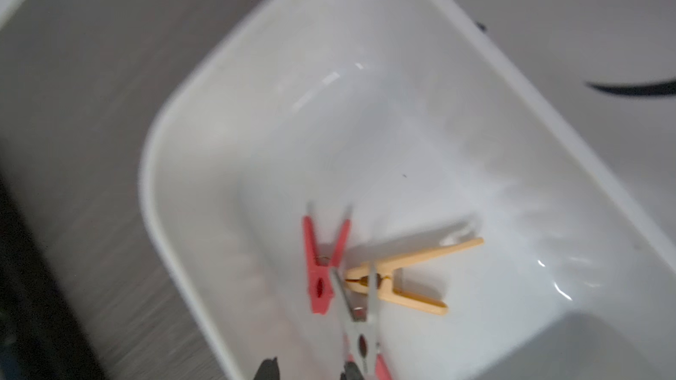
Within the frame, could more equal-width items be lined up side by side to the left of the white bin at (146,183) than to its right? no
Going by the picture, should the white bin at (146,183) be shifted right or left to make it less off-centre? right
